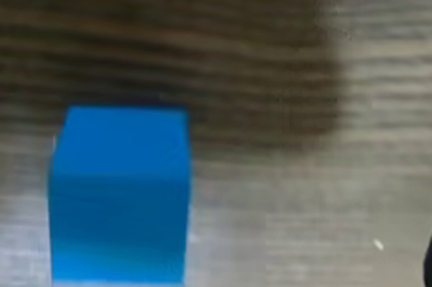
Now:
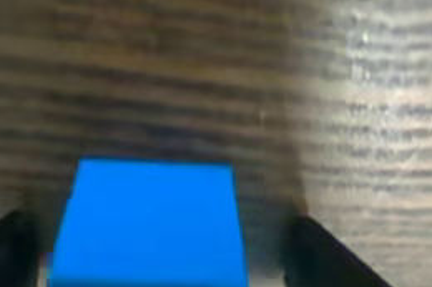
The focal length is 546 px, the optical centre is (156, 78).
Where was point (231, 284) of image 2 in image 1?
moved
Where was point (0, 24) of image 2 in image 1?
[11, 1]
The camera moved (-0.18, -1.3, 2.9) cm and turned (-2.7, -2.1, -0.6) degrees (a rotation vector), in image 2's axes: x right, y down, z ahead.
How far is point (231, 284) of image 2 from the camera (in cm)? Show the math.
Same point in image 1: it moved, so can't triangulate
Depth ≈ 6.8 cm
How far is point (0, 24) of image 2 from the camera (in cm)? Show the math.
Same point in image 1: (11, 1)
Lens distortion: small
Without the rotation = (11, 1) rotated by (2.7, 2.1, 0.6) degrees = (32, -26)
Disparity in y = -26 − 24 = -50 px
Pixels from centre = -26 − 78 = -104 px
Depth = (focal length × move down − pixels from centre × move ahead) / disparity = (546 × (-1.3) − (-104) × 2.9) / (-50) = (-709.8 − (-301.6)) / (-50) = -408.2 / (-50) = 8.2 cm
